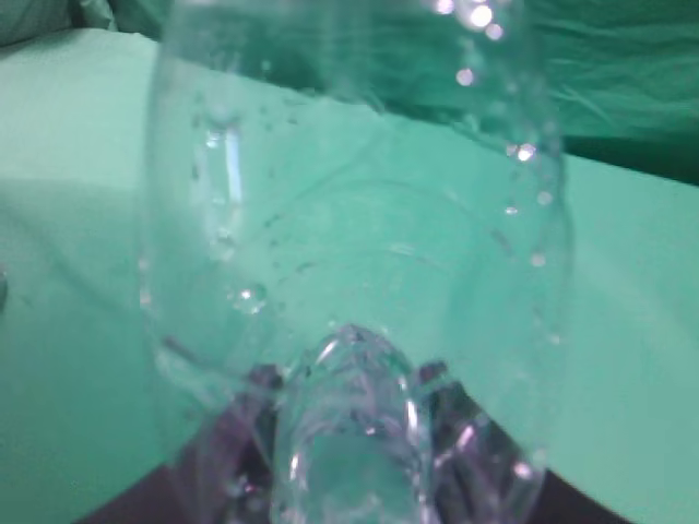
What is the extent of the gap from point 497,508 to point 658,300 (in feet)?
0.90

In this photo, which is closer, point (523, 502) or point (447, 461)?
point (523, 502)

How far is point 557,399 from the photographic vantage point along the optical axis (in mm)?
253

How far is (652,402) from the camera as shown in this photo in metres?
0.25

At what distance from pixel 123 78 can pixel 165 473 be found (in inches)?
25.17

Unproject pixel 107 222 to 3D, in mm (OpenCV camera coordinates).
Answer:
(-179, -15, 396)

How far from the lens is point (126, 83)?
0.61 metres

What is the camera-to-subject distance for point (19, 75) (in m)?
0.65

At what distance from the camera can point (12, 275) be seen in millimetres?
353

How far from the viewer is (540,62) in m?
0.44

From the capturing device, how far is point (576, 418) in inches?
9.59

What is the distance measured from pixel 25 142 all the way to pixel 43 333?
0.27m

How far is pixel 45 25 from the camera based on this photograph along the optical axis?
2.476 feet

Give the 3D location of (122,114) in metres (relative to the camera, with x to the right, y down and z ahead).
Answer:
(-0.231, -0.130, 0.545)

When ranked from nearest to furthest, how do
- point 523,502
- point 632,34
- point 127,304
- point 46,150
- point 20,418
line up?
point 523,502, point 20,418, point 127,304, point 632,34, point 46,150

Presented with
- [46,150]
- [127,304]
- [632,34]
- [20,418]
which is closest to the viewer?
[20,418]

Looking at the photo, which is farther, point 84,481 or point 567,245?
point 567,245

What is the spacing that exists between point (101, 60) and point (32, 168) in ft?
0.90

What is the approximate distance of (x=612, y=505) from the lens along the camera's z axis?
8.31 inches

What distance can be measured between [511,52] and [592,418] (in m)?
0.30

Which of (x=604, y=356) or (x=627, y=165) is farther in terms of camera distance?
(x=627, y=165)

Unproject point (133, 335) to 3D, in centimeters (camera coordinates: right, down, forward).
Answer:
(-12.4, 5.3, 30.5)

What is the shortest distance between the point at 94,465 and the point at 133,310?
0.325ft
